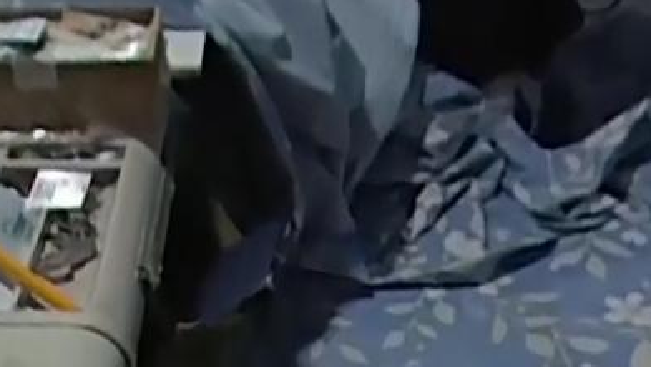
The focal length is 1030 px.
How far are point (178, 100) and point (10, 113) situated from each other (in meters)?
0.133

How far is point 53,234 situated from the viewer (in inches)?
20.95

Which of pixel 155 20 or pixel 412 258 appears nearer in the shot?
pixel 155 20

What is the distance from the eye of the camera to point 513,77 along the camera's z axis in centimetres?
120.3

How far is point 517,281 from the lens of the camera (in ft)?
3.373

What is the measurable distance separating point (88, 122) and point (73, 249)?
0.363 feet

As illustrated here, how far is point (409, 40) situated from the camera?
99.7cm

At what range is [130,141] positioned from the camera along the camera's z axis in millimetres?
595

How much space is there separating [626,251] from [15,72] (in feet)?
2.226

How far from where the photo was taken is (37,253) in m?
0.519

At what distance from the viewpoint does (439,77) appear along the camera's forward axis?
1.072 meters

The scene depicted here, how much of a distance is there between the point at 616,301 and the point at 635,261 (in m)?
0.059

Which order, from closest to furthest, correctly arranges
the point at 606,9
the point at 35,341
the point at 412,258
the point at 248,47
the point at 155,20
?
the point at 35,341
the point at 155,20
the point at 248,47
the point at 412,258
the point at 606,9

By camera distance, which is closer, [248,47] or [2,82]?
[2,82]

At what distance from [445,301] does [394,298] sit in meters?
0.050

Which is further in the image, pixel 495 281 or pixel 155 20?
pixel 495 281

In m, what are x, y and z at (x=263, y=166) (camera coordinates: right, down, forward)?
(-0.052, -0.014, 0.859)

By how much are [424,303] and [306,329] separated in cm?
12.8

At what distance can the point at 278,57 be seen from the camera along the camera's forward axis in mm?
847

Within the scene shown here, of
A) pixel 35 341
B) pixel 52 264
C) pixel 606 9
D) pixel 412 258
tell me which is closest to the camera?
pixel 35 341

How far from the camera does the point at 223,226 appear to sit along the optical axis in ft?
2.192

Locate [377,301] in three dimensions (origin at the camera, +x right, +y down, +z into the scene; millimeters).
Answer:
(51, 115, 1008)

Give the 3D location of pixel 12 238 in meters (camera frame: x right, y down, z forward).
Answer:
(-0.160, 0.028, 0.520)
